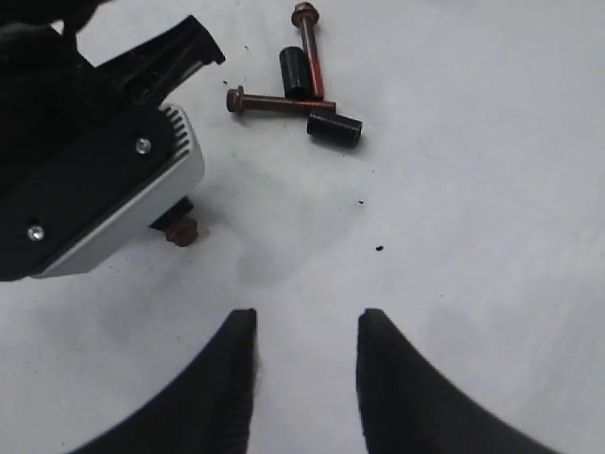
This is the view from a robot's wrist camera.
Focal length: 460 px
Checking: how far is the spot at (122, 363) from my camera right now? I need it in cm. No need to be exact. The z-distance from the camera to the spot at (122, 363) is 28 centimetres.
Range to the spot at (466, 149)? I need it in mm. Measured from the camera, the spot at (466, 149) is 309 millimetres away.
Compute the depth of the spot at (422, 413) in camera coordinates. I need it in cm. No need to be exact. Seen from the camera, the spot at (422, 413) lies at a depth of 7 centimetres.
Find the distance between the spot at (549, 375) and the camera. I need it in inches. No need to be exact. From where the picture was taken, the spot at (549, 375) is about 10 inches away.
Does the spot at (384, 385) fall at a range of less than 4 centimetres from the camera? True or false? false
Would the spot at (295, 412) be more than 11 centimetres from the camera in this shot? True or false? true
